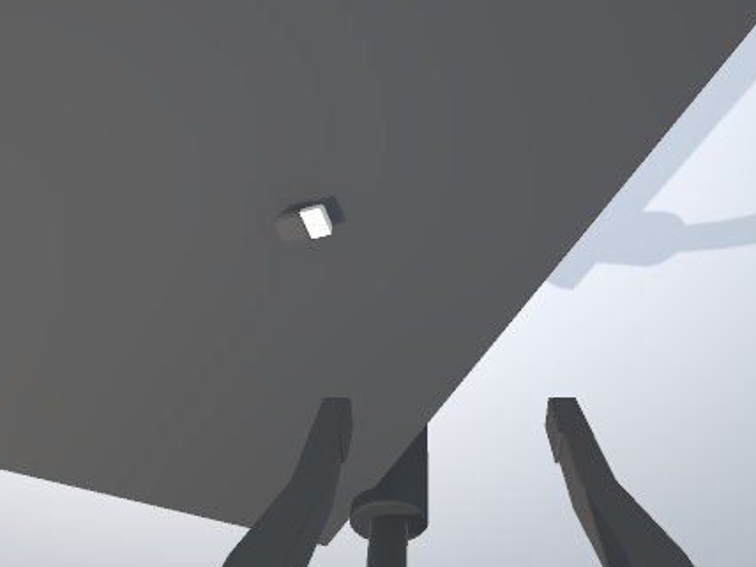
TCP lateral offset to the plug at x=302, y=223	Left 0.094m
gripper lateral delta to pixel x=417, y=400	Left 0.018m
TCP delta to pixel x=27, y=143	Left 0.265m; up 0.028m; forward 0.226m
